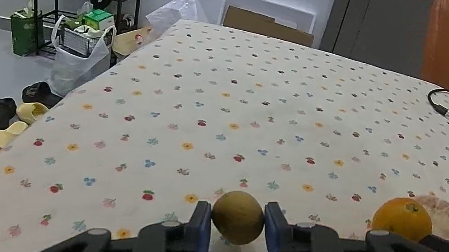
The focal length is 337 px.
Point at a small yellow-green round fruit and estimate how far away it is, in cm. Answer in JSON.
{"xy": [238, 217], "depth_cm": 14.3}
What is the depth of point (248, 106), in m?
0.300
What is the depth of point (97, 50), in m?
1.422
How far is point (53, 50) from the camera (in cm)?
173.9
